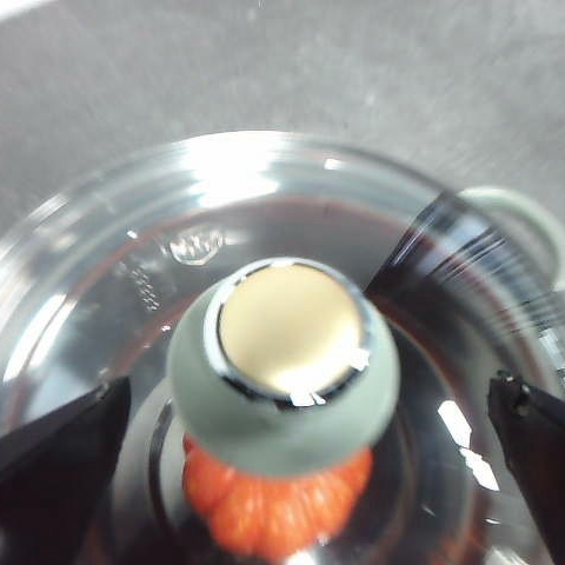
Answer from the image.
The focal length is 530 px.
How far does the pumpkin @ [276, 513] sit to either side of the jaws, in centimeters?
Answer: Probably 1.4 centimeters left.
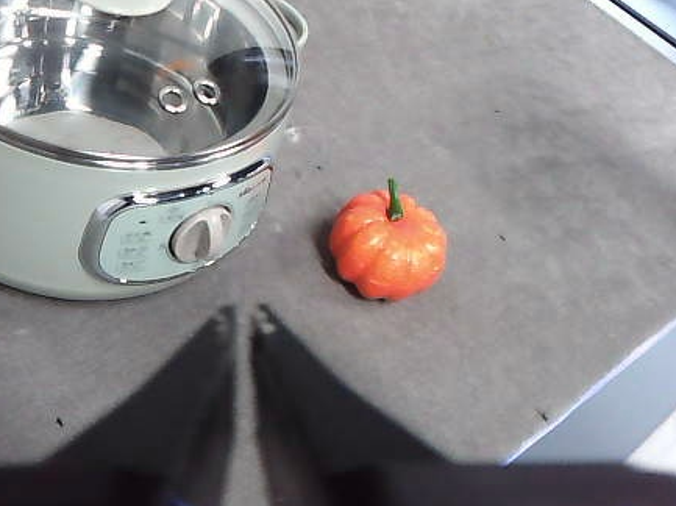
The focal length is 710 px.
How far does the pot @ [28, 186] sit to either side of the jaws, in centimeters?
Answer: Probably 10.7 centimeters left.
